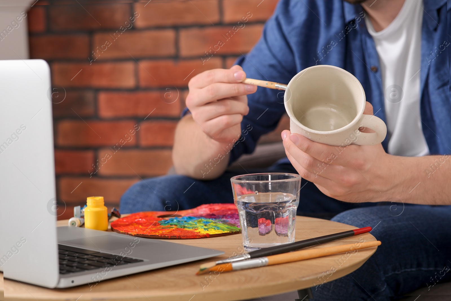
Please compute the straight-line distance between the brush with wooden handle at (x=288, y=257) and the artist palette at (x=181, y=223).
a: 10.8cm
b: 20.9cm
=> b
Could you estimate how far the brush with black handle at (x=289, y=247) is from the camera?
a: 31.8cm
b: 65.4cm
=> b
Between the brush with wooden handle at (x=288, y=257) and the white ceramic cup at (x=330, y=108), which is further from where the shot was taken?
a: the brush with wooden handle
b: the white ceramic cup
=> b
distance from the laptop keyboard at (x=88, y=260) to the brush with black handle at (x=289, y=247)?
a: 11.7cm
b: 36.0cm
c: 6.7cm
d: 20.5cm
=> d
What size is the brush with wooden handle at (x=288, y=257) along its longest edge?
a: 5.6cm
b: 34.3cm
c: 10.3cm
d: 18.8cm
=> d
